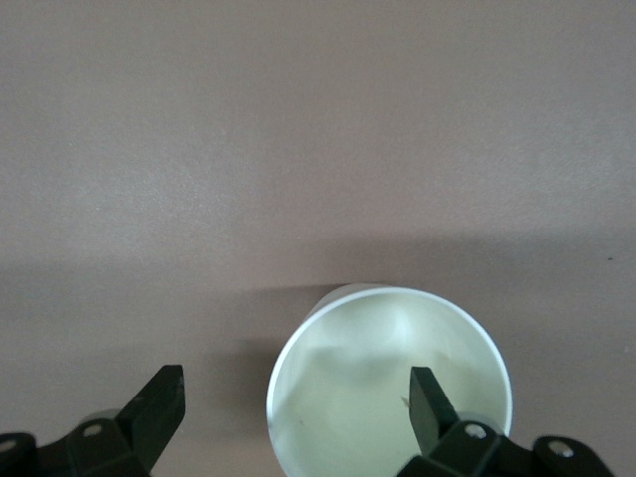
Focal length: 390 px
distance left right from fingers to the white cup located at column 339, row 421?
Right: 1.9 centimetres
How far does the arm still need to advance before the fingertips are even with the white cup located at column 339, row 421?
0.7 centimetres
